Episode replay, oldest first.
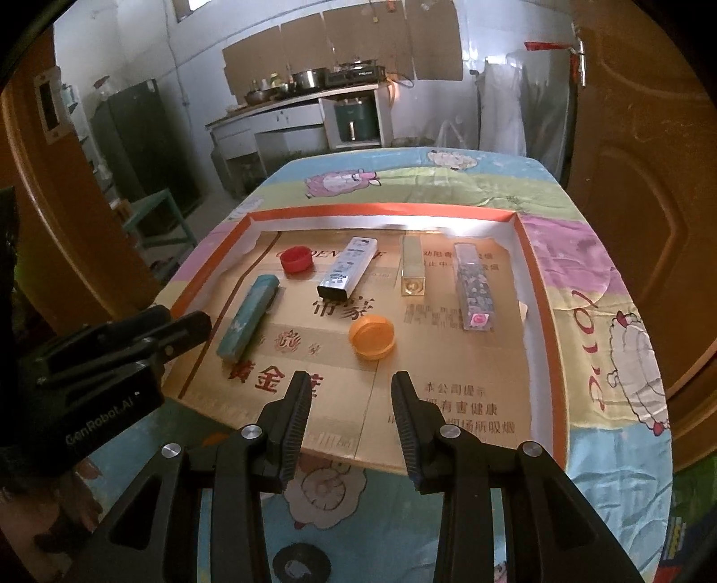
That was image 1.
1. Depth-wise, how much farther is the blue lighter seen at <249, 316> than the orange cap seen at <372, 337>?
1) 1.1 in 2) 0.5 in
1
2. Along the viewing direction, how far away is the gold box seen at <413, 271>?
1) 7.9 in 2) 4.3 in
1
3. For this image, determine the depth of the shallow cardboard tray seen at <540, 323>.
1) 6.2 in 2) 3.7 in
1
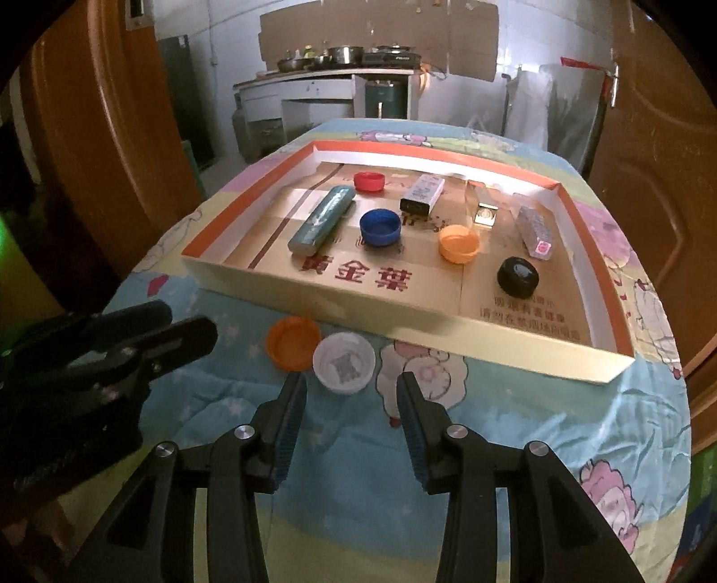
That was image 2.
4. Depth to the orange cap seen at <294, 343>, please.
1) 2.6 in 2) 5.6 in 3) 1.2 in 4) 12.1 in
2
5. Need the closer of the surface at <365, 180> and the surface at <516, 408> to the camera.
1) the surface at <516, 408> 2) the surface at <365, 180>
1
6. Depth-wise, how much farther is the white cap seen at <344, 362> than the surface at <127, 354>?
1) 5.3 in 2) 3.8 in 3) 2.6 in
3
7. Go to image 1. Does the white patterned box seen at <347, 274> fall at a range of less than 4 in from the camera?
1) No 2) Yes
1
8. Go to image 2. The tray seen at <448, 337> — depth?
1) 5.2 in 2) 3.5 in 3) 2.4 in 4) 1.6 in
1
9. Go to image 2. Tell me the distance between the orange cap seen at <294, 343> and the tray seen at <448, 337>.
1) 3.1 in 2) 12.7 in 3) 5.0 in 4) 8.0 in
1
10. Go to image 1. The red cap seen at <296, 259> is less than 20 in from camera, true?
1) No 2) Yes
2
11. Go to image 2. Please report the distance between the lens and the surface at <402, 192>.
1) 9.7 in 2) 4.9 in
1
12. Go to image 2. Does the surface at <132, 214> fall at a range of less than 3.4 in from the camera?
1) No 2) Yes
1
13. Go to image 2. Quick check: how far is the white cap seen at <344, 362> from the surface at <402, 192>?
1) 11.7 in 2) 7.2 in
2
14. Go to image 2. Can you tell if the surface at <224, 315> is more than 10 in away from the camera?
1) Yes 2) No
2
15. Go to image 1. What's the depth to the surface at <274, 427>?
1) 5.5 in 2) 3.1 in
2
